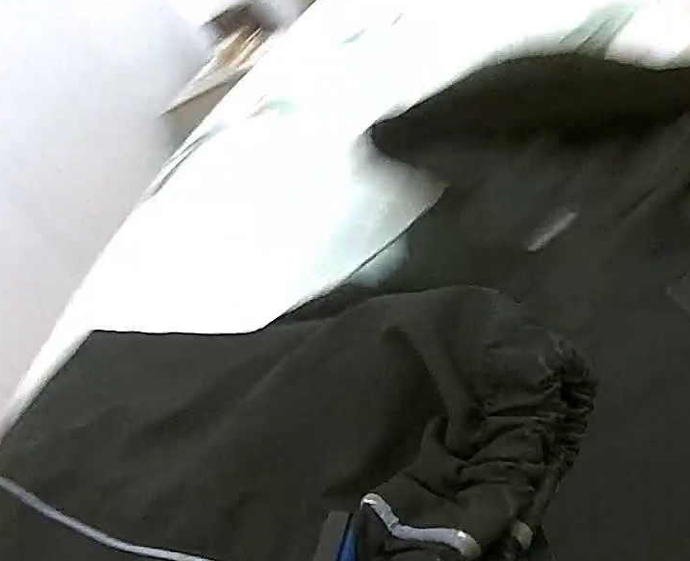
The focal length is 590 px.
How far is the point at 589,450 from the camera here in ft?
0.728

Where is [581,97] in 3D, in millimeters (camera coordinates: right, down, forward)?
(162, -136, 381)

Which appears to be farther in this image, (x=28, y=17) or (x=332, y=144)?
(x=28, y=17)

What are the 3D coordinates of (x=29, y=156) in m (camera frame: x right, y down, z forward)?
(-0.842, -0.355, 1.383)

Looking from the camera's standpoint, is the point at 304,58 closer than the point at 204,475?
No

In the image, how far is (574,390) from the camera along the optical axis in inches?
5.24

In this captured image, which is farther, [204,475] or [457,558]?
[204,475]

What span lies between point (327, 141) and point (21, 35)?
1.254m

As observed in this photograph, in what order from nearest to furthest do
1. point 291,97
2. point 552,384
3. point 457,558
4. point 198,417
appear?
point 457,558 < point 552,384 < point 198,417 < point 291,97

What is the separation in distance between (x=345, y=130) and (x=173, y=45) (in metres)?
1.509

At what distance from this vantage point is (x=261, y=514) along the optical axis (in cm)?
23.1

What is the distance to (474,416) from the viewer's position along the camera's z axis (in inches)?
5.27

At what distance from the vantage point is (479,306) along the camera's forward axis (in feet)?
0.517

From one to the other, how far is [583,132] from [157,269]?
1.488ft

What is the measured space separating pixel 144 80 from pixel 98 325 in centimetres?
140.7

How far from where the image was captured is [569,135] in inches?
15.39

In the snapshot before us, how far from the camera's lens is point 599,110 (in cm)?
37.6

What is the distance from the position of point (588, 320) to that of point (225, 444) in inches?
7.32

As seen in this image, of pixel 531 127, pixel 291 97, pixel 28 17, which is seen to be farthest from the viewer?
pixel 28 17

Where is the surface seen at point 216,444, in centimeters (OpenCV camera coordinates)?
(-6.3, 7.6, 26.9)

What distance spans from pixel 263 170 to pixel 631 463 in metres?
0.560

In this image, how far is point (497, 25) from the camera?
74.1 cm

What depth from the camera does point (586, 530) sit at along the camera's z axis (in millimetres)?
197
